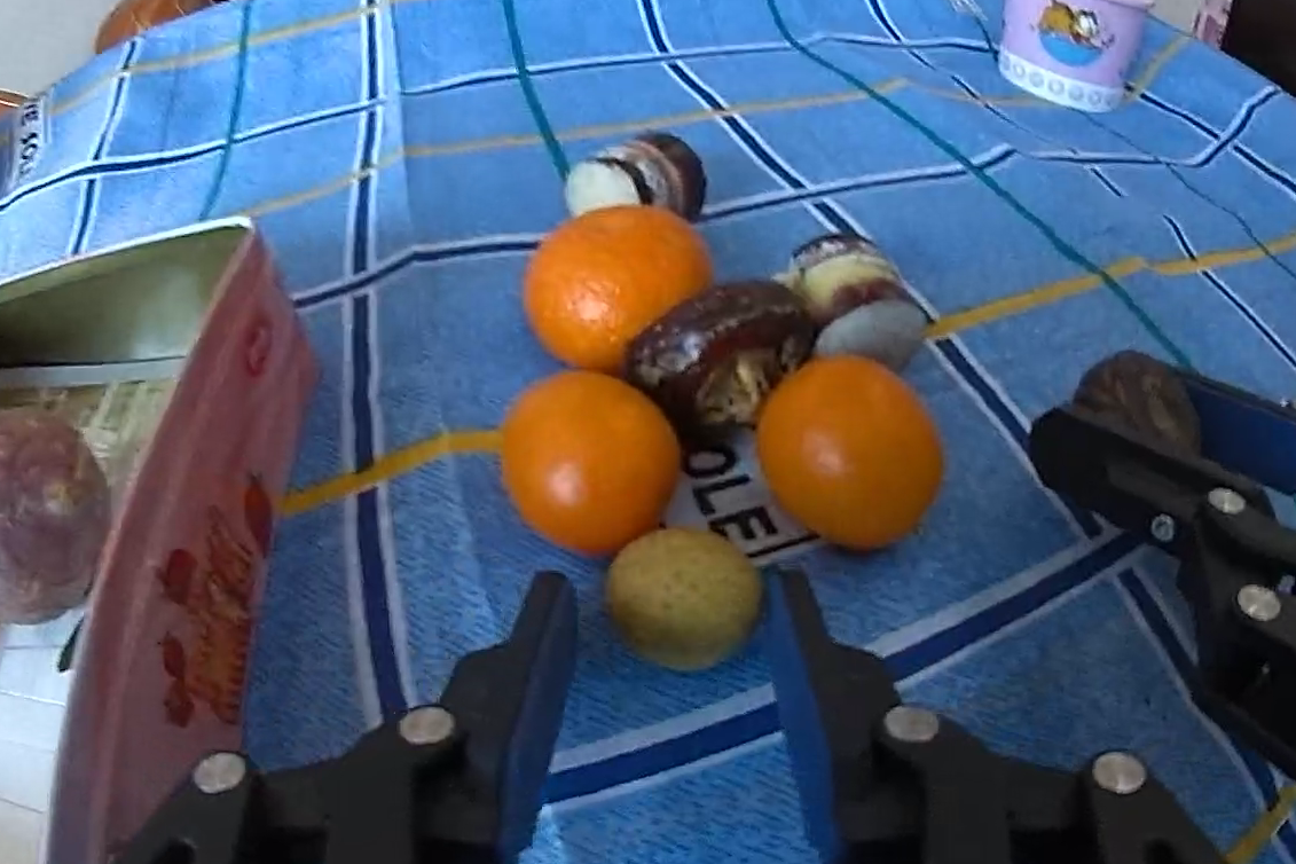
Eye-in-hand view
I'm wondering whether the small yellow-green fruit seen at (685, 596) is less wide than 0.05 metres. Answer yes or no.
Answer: yes
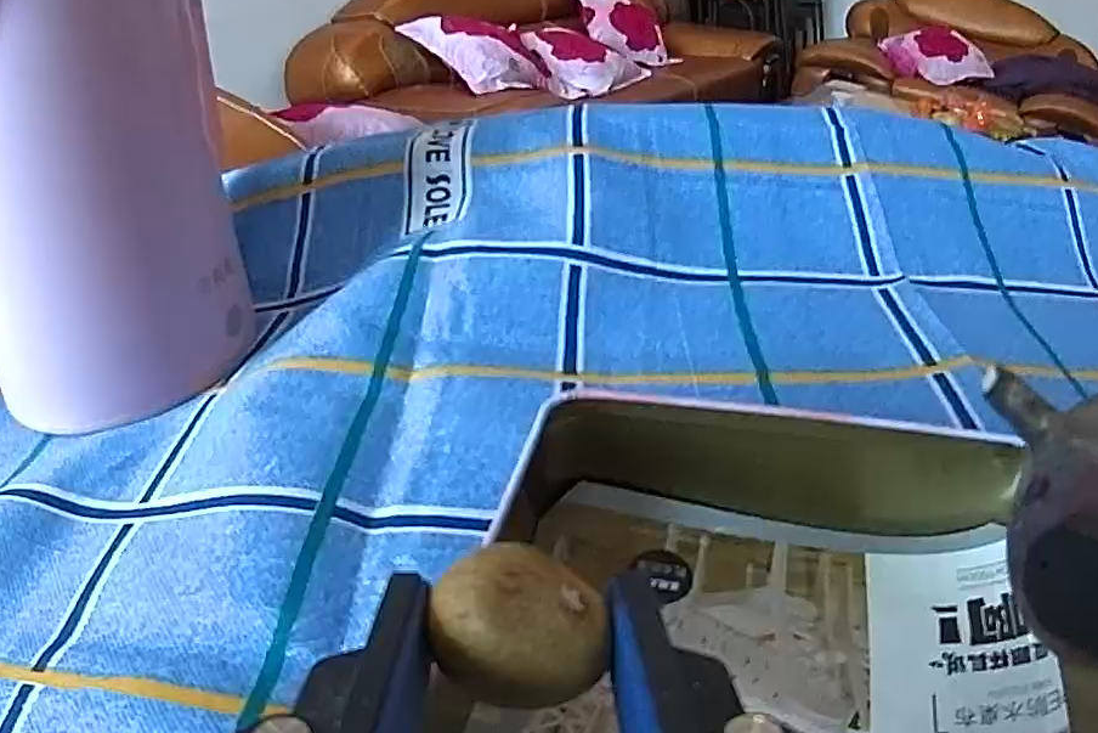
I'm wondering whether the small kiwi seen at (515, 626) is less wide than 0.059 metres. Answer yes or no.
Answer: yes
